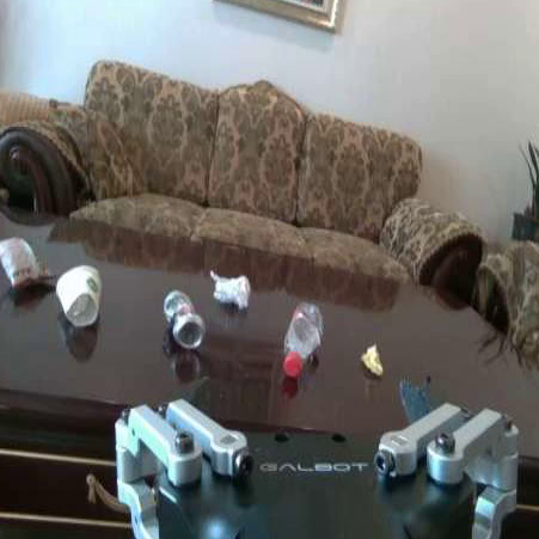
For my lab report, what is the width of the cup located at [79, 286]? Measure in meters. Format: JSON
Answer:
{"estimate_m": 0.081}
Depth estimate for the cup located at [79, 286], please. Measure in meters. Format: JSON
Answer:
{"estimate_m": 0.751}
